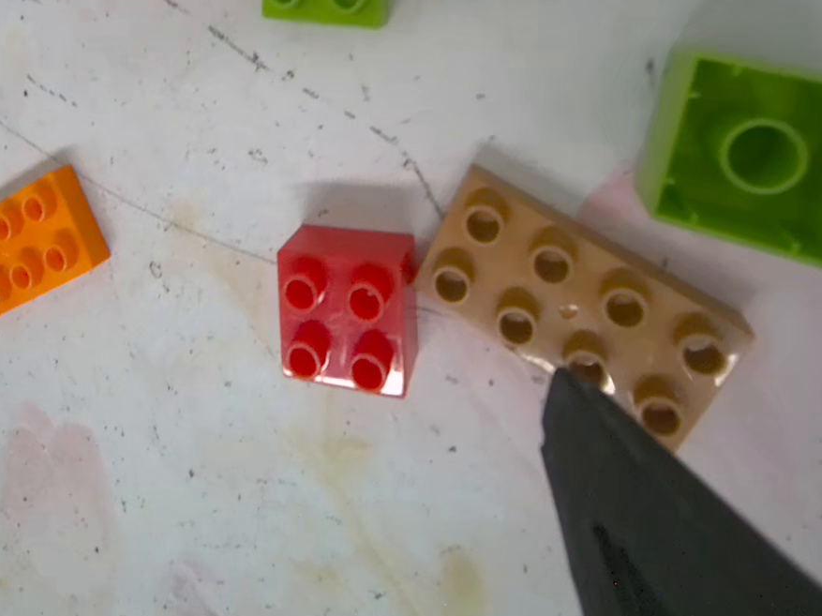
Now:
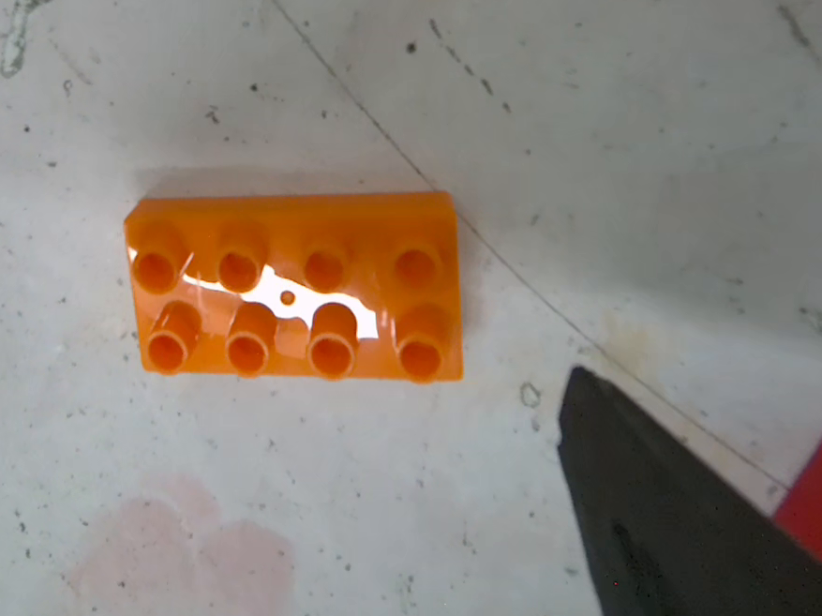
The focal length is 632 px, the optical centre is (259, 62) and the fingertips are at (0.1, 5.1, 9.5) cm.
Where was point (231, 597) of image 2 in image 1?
[77, 484]
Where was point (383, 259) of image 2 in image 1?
[45, 209]
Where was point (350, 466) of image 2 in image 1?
[95, 359]
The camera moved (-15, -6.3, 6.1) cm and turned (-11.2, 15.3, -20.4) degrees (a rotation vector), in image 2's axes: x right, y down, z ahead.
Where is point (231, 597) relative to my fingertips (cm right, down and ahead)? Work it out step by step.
Match in image 1: (77, 484)
Lens distortion: small
Corrected for the turn = (77, 484) rotated by (11.2, -15.3, 20.4) degrees = (-222, 252)
Disparity in x = -222 - 231 = -453 px
Pixels from centre = -222 - 259 = -481 px
Depth = (focal length * move right - pixels from centre * move ahead) / disparity = (632 * (-15) - (-481) * 6.1) / (-453) = (-9480 - (-2934.1)) / (-453) = -6545.9 / (-453) = 14.5 cm
Right of the camera: about -0.7 cm
Down from the camera: about 11.5 cm
From the fingertips = (right, down, depth) - fingertips = (-0.7, 11.5, 14.5) - (0.1, 5.1, 9.5) = (-0.8, 6.4, 5.0) cm
Would closing now pinch that exact spot? no
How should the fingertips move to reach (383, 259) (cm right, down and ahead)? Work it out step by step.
Match in image 1: (45, 209)
Lens distortion: small
Corrected for the turn = (45, 209) rotated by (11.2, -15.3, 20.4) degrees = (-181, -30)
Disparity in x = -181 - 383 = -564 px
Pixels from centre = -181 - 259 = -440 px
Depth = (focal length * move right - pixels from centre * move ahead) / disparity = (632 * (-15) - (-440) * 6.1) / (-564) = (-9480 - (-2684)) / (-564) = -6796 / (-564) = 12.0 cm
Right of the camera: about 2.4 cm
Down from the camera: about 3.5 cm
From the fingertips = (right, down, depth) - fingertips = (2.4, 3.5, 12.0) - (0.1, 5.1, 9.5) = (2.3, -1.6, 2.5) cm
Would closing now pinch that exact spot? no
